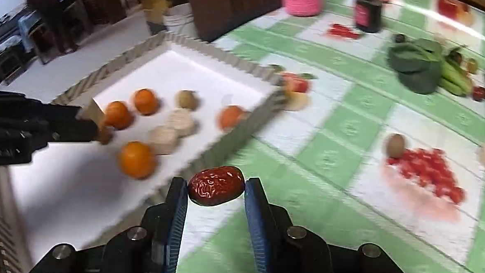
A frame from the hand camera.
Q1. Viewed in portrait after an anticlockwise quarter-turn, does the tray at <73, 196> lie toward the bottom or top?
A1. Bottom.

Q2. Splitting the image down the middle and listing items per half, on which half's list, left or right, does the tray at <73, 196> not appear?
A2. Right.

